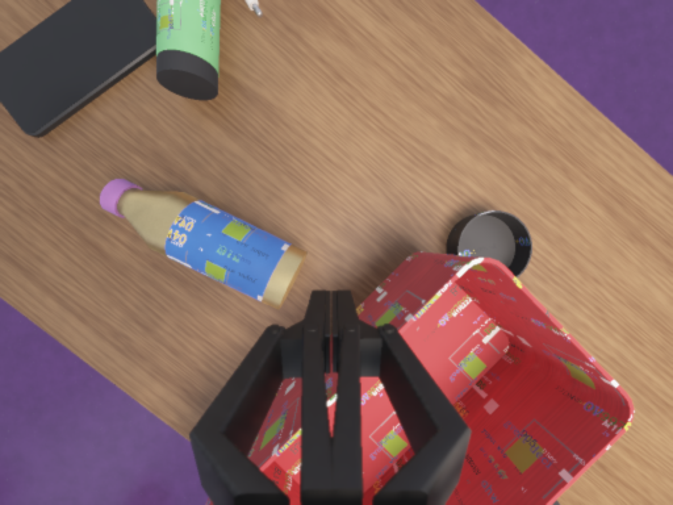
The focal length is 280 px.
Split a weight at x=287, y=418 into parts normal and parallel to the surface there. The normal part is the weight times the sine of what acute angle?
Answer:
About 0 degrees.
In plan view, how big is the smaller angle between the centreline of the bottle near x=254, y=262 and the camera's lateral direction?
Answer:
About 26 degrees.
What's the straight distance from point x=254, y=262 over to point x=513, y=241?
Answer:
About 0.24 m.
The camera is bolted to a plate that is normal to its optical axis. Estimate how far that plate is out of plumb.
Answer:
About 88 degrees.
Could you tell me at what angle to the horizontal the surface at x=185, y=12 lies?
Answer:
About 20 degrees.
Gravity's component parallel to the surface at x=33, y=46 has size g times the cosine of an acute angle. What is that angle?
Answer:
About 90 degrees.
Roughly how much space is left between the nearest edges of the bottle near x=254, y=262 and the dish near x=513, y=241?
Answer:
About 0.13 m.
